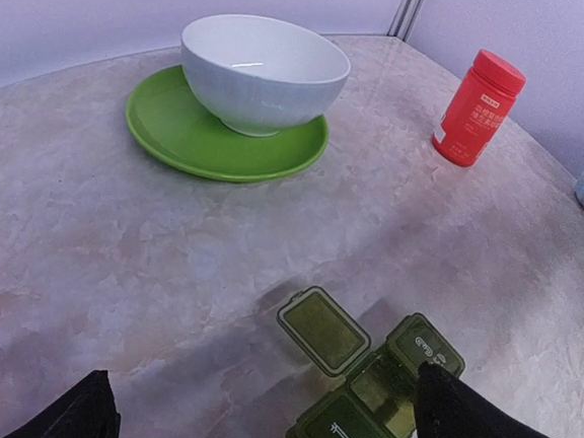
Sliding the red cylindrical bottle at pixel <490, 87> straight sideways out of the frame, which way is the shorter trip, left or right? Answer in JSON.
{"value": "right"}
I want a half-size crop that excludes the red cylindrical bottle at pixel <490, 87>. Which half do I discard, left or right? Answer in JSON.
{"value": "right"}
